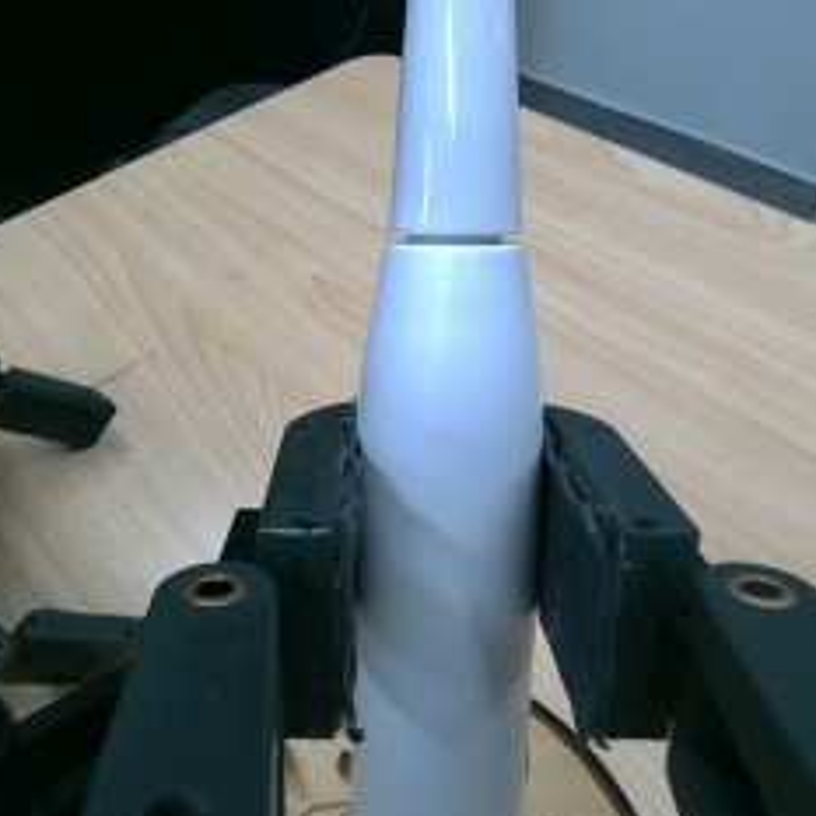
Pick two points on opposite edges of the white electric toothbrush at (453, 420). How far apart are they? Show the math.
Real size ~ 2.2 cm
Opposite edges: (358, 419), (540, 421)
Apparent size = sqrt((540 - 358)**2 + (421 - 419)**2) = 182 px
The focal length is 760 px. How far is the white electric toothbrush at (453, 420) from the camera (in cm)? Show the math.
Distance from the camera = focal length * real size / apparent size = 760 * 2.2 / 182 = 9.2 cm
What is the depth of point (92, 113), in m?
1.333
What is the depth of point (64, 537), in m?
0.266
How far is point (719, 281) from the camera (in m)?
0.324
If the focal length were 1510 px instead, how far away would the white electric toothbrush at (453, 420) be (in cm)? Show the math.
Distance from the camera = focal length * real size / apparent size = 1510 * 2.2 / 182 = 18.3 cm
